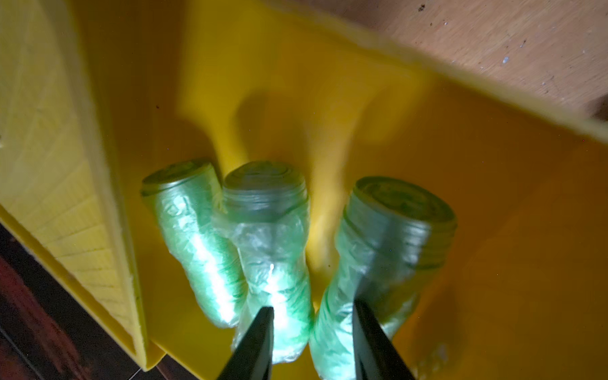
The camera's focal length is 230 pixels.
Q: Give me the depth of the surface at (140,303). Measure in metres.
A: 0.108 metres
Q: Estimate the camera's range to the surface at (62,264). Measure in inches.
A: 5.8 inches
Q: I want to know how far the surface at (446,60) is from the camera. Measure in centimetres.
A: 19.2 centimetres
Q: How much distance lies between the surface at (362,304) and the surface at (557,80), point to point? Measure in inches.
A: 8.8 inches
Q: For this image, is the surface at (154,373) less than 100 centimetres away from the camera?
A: Yes
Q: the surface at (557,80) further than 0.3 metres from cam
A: No
